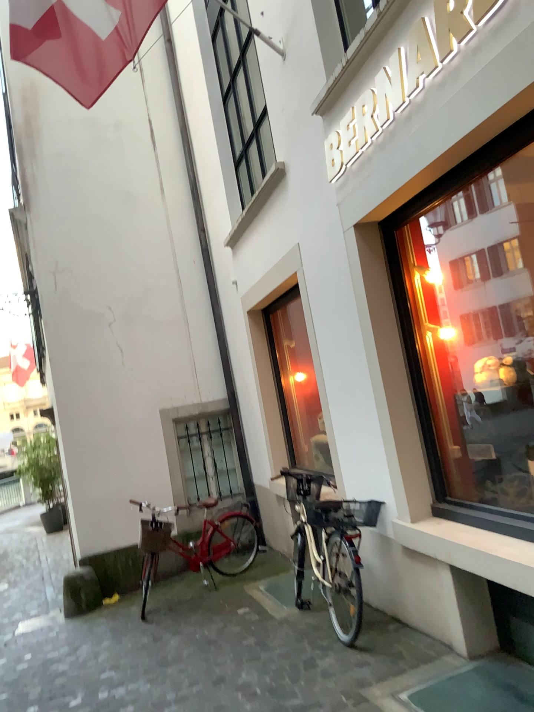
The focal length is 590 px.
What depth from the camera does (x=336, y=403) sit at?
4535mm

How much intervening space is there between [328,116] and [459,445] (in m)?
2.31

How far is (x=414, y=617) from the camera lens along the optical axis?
3855 mm

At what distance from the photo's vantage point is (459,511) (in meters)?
3.50

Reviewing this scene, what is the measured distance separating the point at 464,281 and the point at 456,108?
1.49 meters

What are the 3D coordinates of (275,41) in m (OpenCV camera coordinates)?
(0.07, -2.35, 4.55)

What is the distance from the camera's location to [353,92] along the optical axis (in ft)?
11.7

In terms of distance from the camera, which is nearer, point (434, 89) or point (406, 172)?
point (434, 89)

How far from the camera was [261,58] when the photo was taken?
15.9 ft

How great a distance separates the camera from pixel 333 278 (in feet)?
13.9

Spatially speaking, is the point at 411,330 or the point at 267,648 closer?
the point at 411,330

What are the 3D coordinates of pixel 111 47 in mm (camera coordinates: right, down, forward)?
(-1052, -2050, 4043)

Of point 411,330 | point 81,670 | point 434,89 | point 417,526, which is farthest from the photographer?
point 81,670

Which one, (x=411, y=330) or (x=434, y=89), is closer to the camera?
(x=434, y=89)

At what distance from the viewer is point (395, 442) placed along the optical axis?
371 centimetres

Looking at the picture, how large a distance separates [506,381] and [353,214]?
1438mm

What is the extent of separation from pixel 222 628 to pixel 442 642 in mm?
2003

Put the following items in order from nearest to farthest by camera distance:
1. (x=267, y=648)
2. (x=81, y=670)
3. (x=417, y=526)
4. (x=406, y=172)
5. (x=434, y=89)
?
(x=434, y=89) < (x=406, y=172) < (x=417, y=526) < (x=267, y=648) < (x=81, y=670)

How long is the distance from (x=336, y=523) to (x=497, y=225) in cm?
238

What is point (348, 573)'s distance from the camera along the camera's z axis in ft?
13.4

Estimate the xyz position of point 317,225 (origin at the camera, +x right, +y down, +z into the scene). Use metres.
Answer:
(0.38, -0.91, 4.38)

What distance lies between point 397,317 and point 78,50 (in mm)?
2713

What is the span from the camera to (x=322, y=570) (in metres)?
4.45
